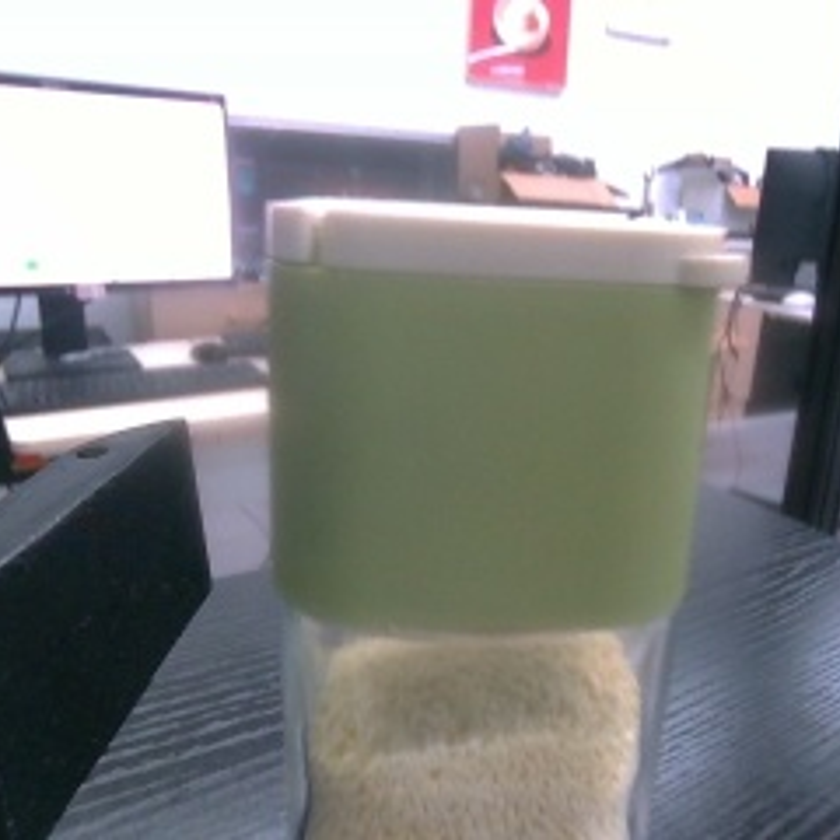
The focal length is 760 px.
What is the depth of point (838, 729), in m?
0.52
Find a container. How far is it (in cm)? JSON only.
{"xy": [488, 330], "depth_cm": 8.8}
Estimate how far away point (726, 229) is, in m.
3.38
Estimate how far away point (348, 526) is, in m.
0.10
